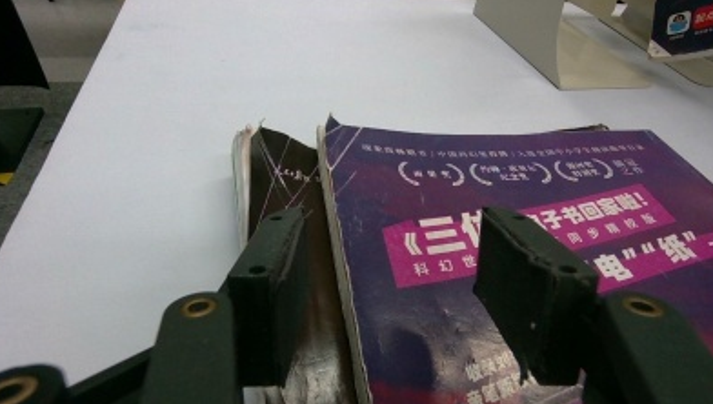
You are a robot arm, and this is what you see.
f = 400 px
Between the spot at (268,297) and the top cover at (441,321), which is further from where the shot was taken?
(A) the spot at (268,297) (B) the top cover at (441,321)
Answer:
B
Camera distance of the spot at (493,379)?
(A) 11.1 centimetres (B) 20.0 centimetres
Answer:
A
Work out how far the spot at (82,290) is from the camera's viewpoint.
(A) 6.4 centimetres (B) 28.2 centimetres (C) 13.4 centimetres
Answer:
C
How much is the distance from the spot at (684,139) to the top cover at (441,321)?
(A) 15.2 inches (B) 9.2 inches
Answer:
B
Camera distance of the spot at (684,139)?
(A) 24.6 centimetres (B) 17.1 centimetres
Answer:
A
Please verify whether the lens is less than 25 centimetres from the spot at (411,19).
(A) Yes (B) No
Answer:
B
